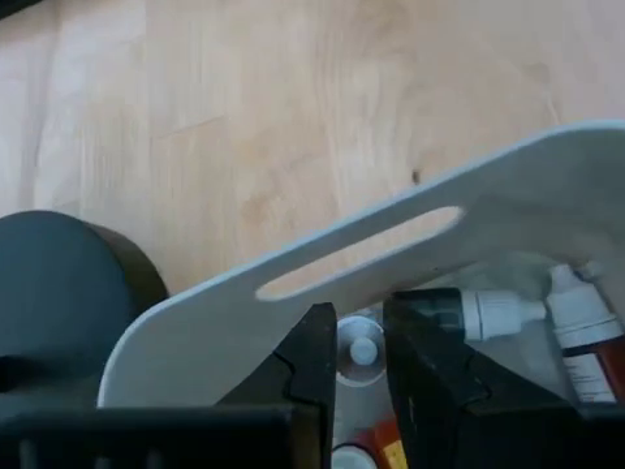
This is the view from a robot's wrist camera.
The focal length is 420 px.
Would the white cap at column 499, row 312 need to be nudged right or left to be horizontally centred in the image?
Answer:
left
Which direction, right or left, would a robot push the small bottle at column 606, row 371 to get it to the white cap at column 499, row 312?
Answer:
left
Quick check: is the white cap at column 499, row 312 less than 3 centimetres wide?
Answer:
yes
